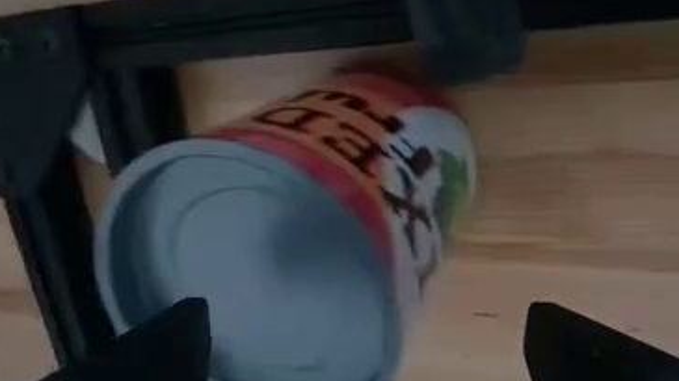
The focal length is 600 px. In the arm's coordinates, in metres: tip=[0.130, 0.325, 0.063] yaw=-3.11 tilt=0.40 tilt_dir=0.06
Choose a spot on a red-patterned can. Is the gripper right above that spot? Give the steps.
Red-patterned can: at (281, 216)
Going straight down, the gripper lands at: (382, 336)
Gap right in the picture: about -0.020 m
Gap up in the picture: about 0.020 m
Picture right, in the arm's axes = (cos(yaw), sin(yaw)) = (cos(-3.11), sin(-3.11)) = (-1.000, -0.032)
Picture up, in the arm's axes = (-sin(yaw), cos(yaw)) = (0.032, -1.000)
Move = gap right * picture right + gap up * picture up = -0.020 * (-1.000, -0.032) + 0.020 * (0.032, -1.000) = (0.021, -0.019) m
New position = tip + move = (0.130, 0.325) + (0.021, -0.019) = (0.151, 0.306) m
Length of the move = sqrt(0.021^2 + (-0.019)^2) = 0.028 m
Lined up (within 0.02 m)? 0.028 >= 0.02, so no
